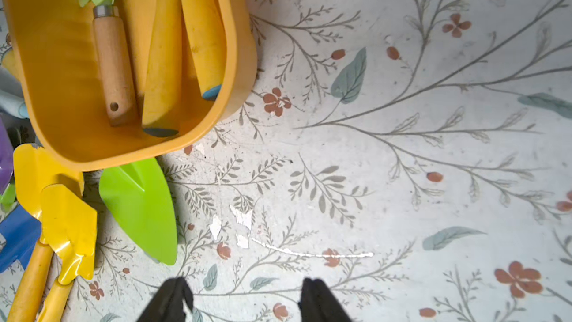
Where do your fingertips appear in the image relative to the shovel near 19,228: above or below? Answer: below
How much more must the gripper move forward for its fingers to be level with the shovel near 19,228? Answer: roughly 179 millimetres
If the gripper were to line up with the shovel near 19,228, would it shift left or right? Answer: left
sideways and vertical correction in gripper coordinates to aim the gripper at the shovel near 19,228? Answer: left: 250 millimetres, down: 152 millimetres
